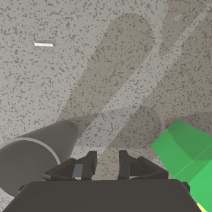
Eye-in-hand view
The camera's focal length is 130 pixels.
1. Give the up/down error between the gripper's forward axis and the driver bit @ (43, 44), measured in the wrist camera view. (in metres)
In the gripper's frame, the driver bit @ (43, 44)'s up/down displacement from the approach line is 0.148 m up.
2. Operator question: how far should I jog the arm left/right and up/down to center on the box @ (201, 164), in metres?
The lateral and vertical move bringing the gripper in line with the box @ (201, 164) is 0.113 m right and 0.015 m down.
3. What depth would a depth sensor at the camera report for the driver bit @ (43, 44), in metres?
Relative to the camera, the driver bit @ (43, 44) sits at a depth of 0.212 m.
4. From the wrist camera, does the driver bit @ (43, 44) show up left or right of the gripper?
Horizontally, the driver bit @ (43, 44) is offset from the gripper to the left.
